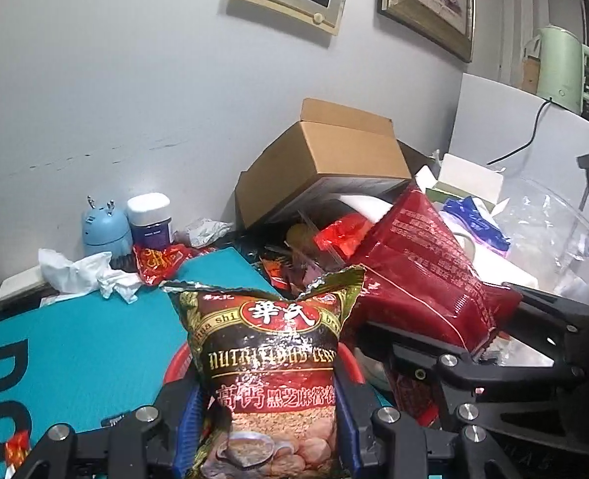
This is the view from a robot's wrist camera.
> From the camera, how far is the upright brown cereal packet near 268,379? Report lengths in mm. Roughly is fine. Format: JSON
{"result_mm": 78}
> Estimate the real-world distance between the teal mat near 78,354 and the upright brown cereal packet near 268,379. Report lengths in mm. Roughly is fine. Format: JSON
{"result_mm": 341}
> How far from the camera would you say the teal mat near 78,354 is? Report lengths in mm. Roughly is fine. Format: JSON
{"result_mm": 282}
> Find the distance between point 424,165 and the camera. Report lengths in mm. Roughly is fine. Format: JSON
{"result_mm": 576}
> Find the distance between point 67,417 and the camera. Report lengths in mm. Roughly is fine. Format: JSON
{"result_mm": 209}
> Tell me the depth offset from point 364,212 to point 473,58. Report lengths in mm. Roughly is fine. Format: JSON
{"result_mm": 450}
